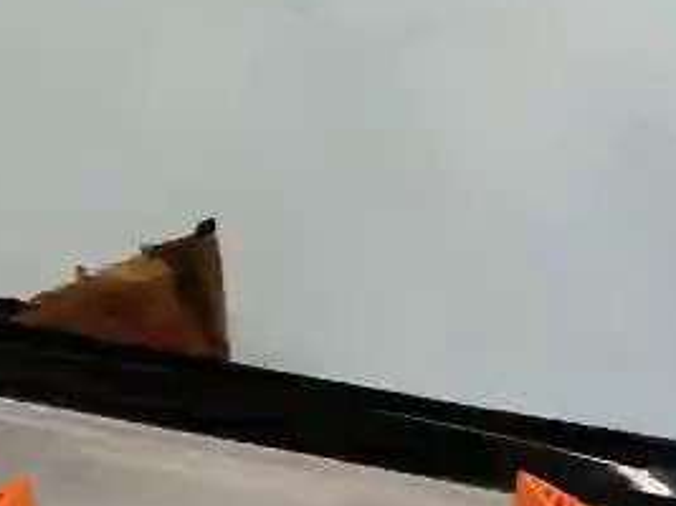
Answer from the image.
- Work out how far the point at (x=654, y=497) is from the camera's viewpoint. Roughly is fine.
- 28 cm
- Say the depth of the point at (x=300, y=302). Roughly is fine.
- 121 cm
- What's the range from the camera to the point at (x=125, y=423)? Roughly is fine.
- 30 cm
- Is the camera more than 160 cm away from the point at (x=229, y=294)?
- no
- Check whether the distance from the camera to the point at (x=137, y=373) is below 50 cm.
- yes
